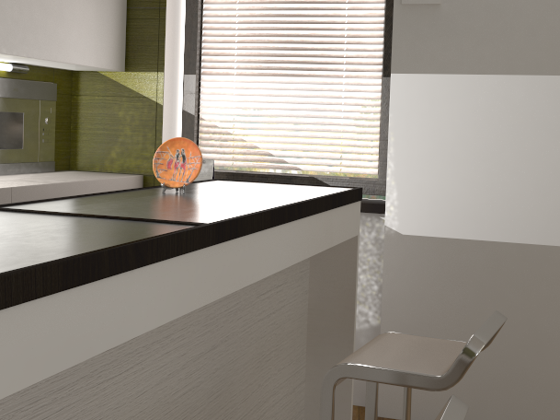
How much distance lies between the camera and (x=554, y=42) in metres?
3.53

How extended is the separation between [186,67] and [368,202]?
1279mm

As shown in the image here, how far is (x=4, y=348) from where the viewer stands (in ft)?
4.33

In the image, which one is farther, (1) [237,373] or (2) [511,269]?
(2) [511,269]

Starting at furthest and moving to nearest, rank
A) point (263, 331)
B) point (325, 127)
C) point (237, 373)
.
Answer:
point (325, 127) > point (263, 331) > point (237, 373)

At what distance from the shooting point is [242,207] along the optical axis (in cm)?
245

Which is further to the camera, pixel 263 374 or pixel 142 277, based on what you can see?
pixel 263 374

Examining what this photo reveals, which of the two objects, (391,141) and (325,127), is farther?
(325,127)

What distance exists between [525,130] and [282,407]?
1612mm

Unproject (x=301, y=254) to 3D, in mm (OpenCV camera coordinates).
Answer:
(70, 144, 2675)

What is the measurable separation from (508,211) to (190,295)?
215 centimetres

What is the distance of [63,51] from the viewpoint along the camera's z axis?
152 inches

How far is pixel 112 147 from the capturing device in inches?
176

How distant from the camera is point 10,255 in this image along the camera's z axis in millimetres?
1497

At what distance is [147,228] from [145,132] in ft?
8.39

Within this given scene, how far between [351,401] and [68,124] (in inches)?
86.9

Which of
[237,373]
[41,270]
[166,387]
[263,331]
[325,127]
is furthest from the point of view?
[325,127]

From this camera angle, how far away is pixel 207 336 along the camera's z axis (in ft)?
8.30

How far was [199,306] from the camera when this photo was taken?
6.47ft

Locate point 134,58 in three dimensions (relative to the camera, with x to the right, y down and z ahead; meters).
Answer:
(-0.77, -0.81, 4.38)

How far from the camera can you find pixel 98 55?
4146 millimetres

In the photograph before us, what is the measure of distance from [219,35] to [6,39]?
4.09ft

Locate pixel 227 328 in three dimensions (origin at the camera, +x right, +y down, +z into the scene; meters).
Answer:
(-0.17, 0.38, 2.67)
